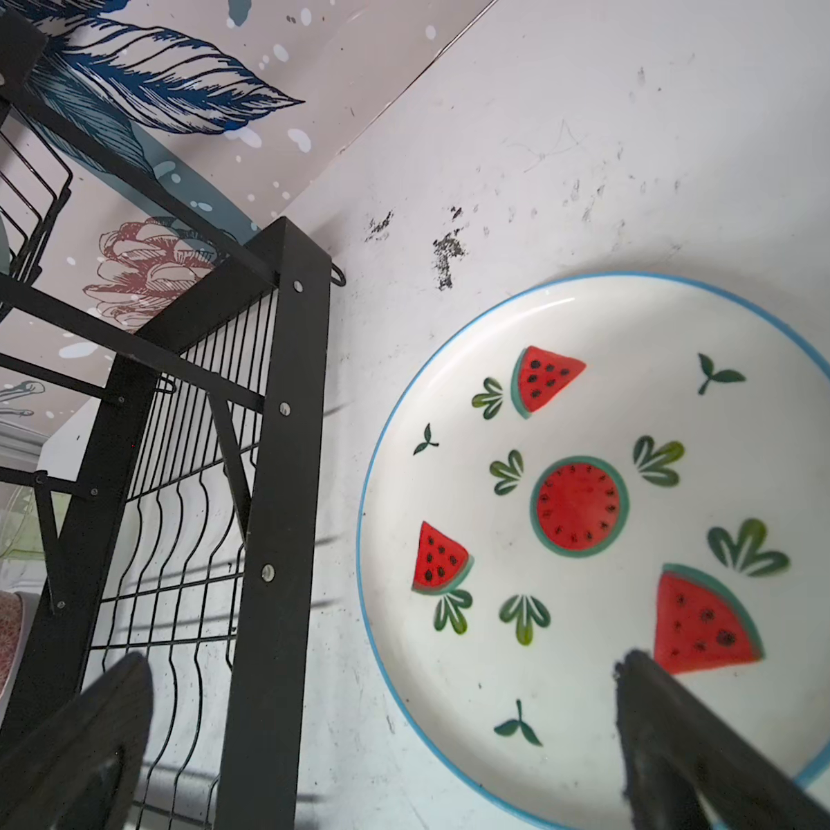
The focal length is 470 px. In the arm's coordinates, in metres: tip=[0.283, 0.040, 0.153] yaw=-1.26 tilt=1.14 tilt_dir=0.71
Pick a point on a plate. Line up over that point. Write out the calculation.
Plate: at (629, 485)
Spot straight below the gripper: (582, 683)
Offset right in the picture ≈ 0.032 m
Offset up in the picture ≈ 0.064 m
Picture right, in the arm's axes = (cos(yaw), sin(yaw)) = (cos(-1.26), sin(-1.26)) = (0.306, -0.952)
Picture up, in the arm's axes = (-sin(yaw), cos(yaw)) = (0.952, 0.306)
Move = offset right · picture right + offset up · picture up = 0.032 · (0.306, -0.952) + 0.064 · (0.952, 0.306) = (0.071, -0.011) m
New position = tip + move = (0.283, 0.040) + (0.071, -0.011) = (0.354, 0.029) m
Distance to move = √(0.071² + (-0.011)²) = 0.072 m
Lined up before moving (within 0.02 m)? 0.072 ≥ 0.02, so no
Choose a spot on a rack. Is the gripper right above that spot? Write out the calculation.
Rack: at (181, 546)
Spot straight below the gripper: (582, 683)
Offset right in the picture ≈ -0.311 m
Offset up in the picture ≈ 0.100 m
Picture right, in the arm's axes = (cos(yaw), sin(yaw)) = (cos(-1.26), sin(-1.26)) = (0.306, -0.952)
Picture up, in the arm's axes = (-sin(yaw), cos(yaw)) = (0.952, 0.306)
Move = offset right · picture right + offset up · picture up = -0.311 · (0.306, -0.952) + 0.100 · (0.952, 0.306) = (0.000, 0.327) m
New position = tip + move = (0.283, 0.040) + (0.000, 0.327) = (0.283, 0.367) m
Distance to move = √(0.000² + 0.327²) = 0.327 m
Lined up (within 0.02 m)? 0.327 ≥ 0.02, so no
